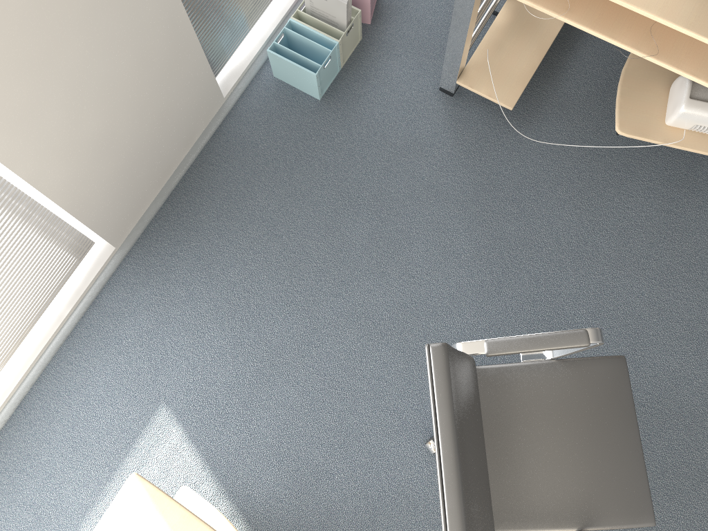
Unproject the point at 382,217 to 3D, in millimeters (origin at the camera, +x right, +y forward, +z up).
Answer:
(120, 2573, 202)

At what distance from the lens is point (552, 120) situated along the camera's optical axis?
2.67 m

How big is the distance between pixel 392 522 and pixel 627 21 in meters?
1.89

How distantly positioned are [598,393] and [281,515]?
1.22 metres

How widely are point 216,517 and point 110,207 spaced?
1.21 meters

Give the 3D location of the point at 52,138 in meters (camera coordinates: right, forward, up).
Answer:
(-0.93, 1.88, 0.39)

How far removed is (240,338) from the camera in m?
2.45

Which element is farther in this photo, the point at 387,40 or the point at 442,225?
the point at 387,40

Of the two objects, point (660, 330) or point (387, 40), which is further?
point (387, 40)

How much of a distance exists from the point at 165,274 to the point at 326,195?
75cm

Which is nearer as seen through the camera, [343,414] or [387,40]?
[343,414]

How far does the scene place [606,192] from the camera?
257 centimetres

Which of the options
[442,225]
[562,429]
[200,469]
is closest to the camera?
[562,429]

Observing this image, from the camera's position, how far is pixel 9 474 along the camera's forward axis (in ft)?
7.67

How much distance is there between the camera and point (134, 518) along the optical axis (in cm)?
159

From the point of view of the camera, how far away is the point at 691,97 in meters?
2.20

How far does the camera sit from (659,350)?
2.39m

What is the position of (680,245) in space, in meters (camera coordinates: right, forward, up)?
(1.33, 2.50, 0.08)

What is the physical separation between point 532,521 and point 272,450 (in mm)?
1001

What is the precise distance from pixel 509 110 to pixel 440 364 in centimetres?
168

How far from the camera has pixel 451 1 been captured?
2853 mm

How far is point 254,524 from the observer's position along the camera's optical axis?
89.0 inches

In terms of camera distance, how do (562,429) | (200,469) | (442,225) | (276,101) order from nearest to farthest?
(562,429)
(200,469)
(442,225)
(276,101)
